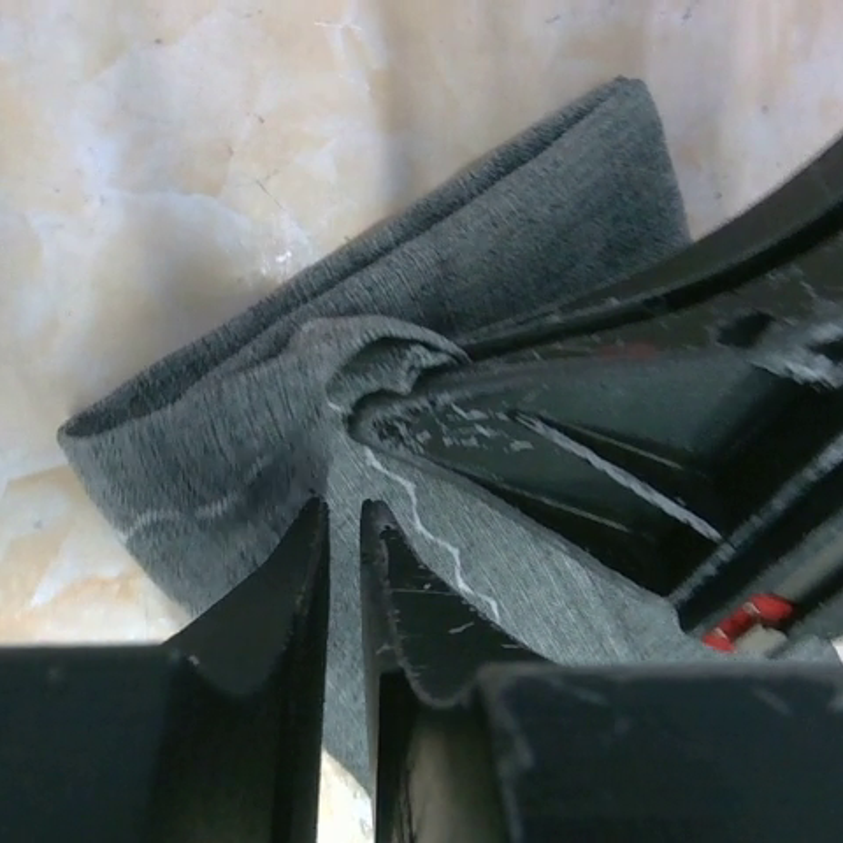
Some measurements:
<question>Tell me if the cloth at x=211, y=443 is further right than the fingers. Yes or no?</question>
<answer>No.</answer>
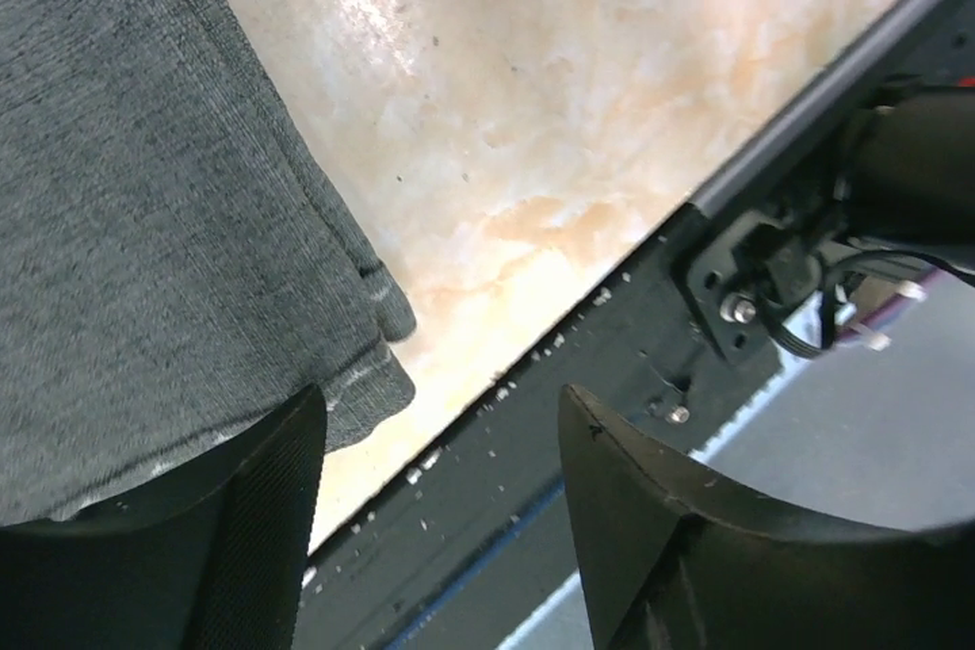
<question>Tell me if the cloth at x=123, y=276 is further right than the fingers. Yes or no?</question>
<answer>No.</answer>
